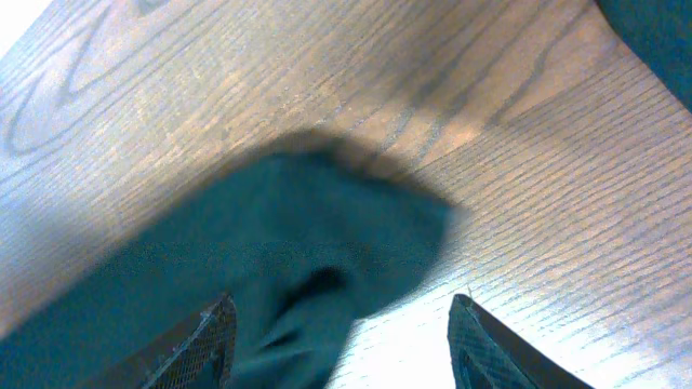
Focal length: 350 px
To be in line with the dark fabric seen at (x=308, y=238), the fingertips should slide 24 millimeters to the left.
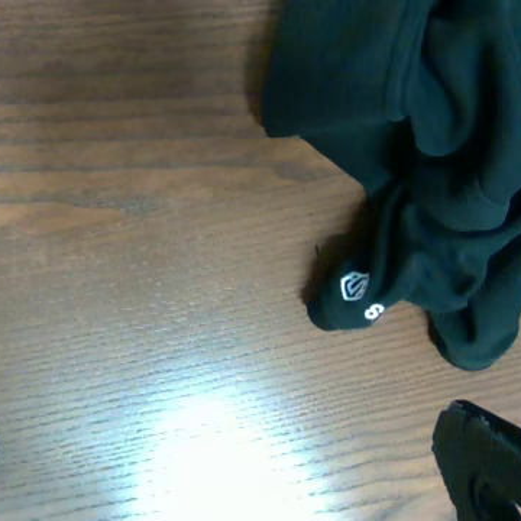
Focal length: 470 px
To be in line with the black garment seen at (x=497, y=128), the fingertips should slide 109 millimeters to the right.
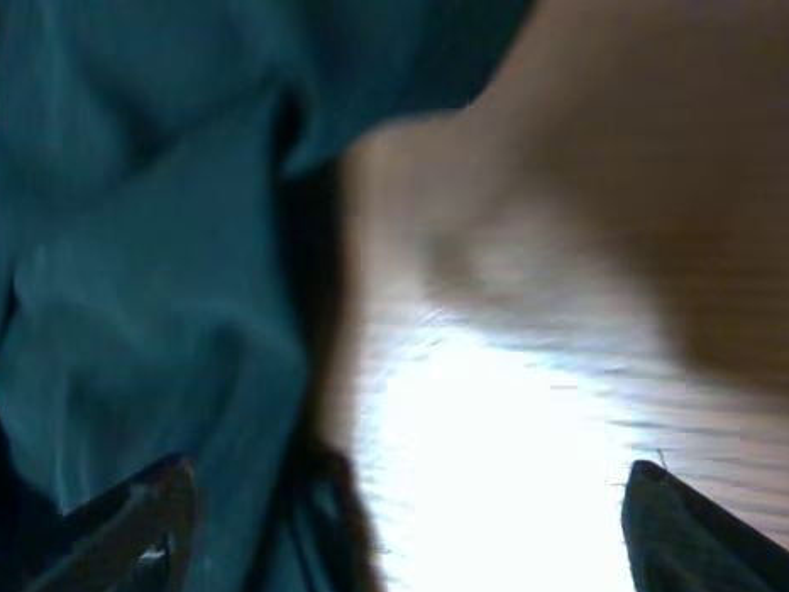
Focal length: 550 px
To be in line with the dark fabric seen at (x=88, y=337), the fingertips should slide 101 millimeters to the left.
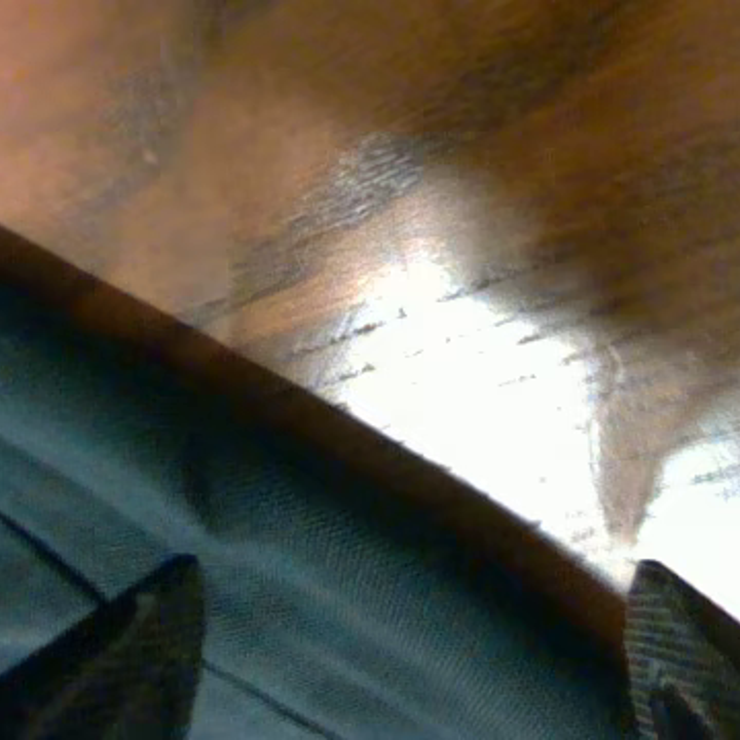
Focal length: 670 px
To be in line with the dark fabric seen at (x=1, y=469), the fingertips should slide 71 millimeters to the left.
